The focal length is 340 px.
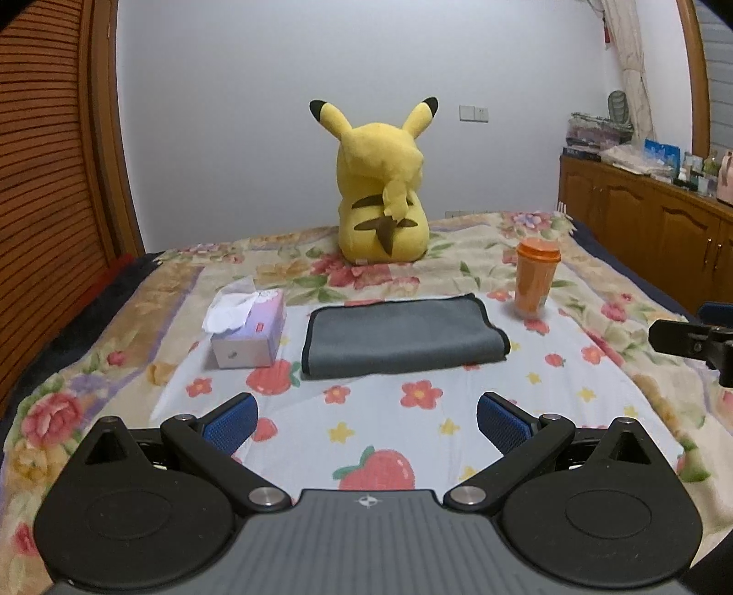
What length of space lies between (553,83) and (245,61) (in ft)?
5.63

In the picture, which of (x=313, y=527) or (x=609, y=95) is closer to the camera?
(x=313, y=527)

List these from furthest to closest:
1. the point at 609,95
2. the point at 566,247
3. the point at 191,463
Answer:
the point at 609,95
the point at 566,247
the point at 191,463

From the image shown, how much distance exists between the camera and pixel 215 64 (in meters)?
1.26

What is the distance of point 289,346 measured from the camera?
1.746 ft

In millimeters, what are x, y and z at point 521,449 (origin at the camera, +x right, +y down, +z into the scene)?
(38, 34, 76)

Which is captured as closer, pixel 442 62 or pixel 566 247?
pixel 566 247

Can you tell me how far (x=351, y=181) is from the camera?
79.3 centimetres

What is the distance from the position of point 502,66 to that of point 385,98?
71.2 centimetres

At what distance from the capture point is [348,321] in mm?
573

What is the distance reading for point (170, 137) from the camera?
142.0 cm

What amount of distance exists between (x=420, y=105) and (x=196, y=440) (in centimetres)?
98.0

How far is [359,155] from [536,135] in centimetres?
149.9

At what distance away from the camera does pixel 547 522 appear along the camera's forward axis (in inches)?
1.85

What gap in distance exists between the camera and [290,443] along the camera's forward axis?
1.188 feet

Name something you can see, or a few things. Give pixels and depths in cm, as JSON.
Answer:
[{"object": "tissue box", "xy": [248, 327], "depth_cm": 47.3}, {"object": "grey towel", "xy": [403, 337], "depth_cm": 51.7}, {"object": "wooden cabinet", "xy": [651, 229], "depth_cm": 108.6}, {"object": "orange cup", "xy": [536, 282], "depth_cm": 52.8}, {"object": "yellow plush toy", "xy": [383, 202], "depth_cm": 75.7}]

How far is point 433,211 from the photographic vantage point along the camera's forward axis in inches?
71.80

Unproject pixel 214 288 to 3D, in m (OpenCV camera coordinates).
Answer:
(-0.379, -0.071, 0.770)
